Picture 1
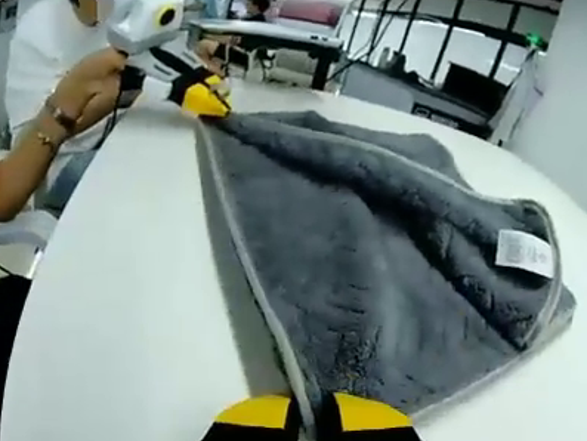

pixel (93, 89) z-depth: 30.1 centimeters
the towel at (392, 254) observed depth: 20.2 centimeters
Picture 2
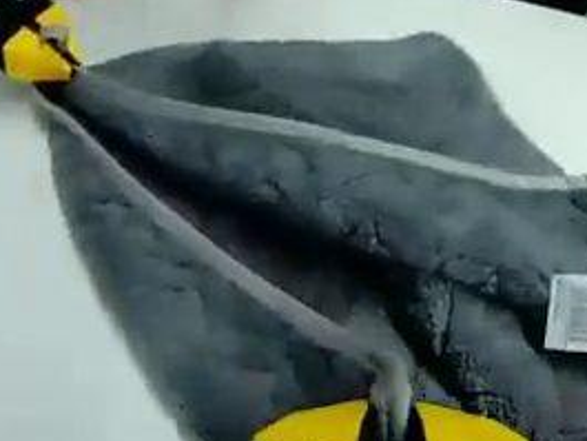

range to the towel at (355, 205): 19.5 centimeters
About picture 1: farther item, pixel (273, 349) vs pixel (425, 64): Pixel (425, 64)
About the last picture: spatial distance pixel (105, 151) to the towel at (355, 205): 13.6 centimeters
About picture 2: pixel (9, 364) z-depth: 15.4 centimeters
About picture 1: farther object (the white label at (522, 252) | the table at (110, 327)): The white label
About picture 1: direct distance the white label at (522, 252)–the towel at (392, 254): 10.5 centimeters
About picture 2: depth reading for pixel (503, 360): 15.8 centimeters
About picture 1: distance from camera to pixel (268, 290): 15.7 centimeters
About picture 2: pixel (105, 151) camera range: 23.3 centimeters
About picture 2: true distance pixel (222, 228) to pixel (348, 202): 5.7 centimeters
